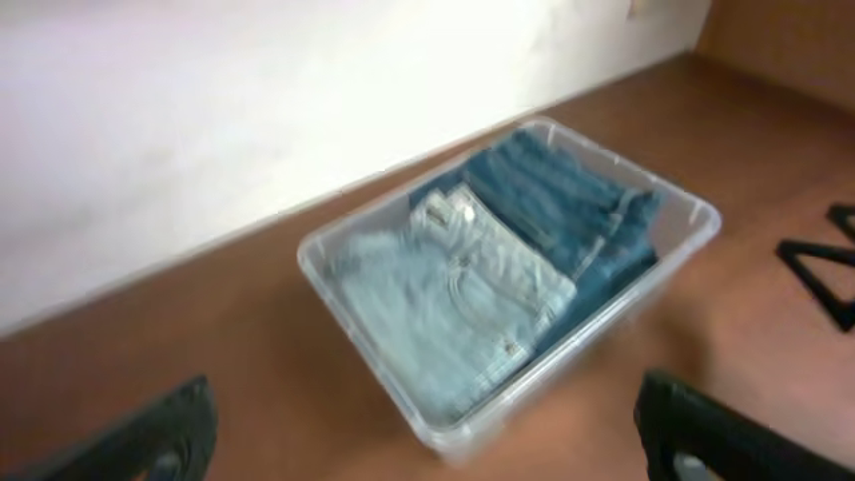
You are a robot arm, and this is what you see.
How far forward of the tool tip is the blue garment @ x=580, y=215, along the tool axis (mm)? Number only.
378
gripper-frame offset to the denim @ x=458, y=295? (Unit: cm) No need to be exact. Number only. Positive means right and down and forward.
[+3, +17, +30]
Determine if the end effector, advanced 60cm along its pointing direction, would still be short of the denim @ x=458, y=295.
No
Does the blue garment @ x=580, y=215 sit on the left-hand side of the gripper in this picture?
No
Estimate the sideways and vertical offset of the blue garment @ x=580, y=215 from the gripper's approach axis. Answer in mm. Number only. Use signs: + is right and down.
[+170, +115]
